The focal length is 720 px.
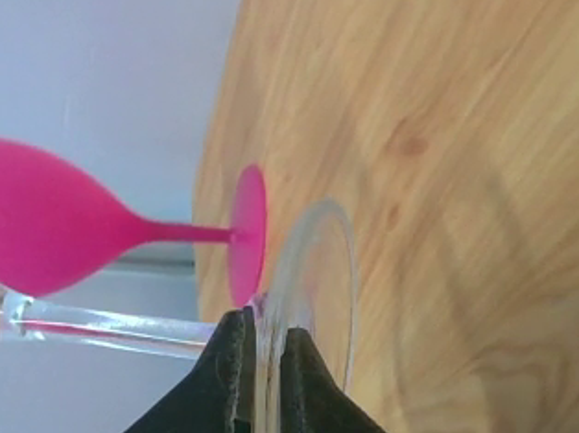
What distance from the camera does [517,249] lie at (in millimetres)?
146

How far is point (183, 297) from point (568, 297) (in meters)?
0.46

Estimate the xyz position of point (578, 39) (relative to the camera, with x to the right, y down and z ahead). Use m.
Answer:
(0.053, -0.032, 0.133)

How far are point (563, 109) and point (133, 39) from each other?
360mm

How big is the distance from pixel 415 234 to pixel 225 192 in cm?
26.3

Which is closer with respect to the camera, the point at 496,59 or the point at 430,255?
the point at 496,59

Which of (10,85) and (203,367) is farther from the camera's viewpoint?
(10,85)

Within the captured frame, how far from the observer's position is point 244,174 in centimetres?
38.8

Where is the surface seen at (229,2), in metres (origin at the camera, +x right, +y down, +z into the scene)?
(-0.036, -0.129, 0.439)

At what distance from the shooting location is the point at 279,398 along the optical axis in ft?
0.32

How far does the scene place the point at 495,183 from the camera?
15.6 centimetres

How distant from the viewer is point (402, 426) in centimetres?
18.7

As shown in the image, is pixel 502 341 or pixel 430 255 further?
pixel 430 255

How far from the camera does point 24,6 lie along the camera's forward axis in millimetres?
423

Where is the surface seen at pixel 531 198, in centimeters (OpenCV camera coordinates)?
(4.8, -0.4, 14.3)

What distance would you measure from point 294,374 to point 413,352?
86 mm

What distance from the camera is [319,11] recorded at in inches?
11.29

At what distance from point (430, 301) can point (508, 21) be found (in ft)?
0.22

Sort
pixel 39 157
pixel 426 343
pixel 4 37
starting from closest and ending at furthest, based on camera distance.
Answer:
1. pixel 426 343
2. pixel 39 157
3. pixel 4 37

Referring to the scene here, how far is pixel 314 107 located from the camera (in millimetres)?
283

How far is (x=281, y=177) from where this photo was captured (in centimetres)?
32.0

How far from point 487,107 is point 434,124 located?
25mm

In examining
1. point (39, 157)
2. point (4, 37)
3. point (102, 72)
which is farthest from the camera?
point (102, 72)
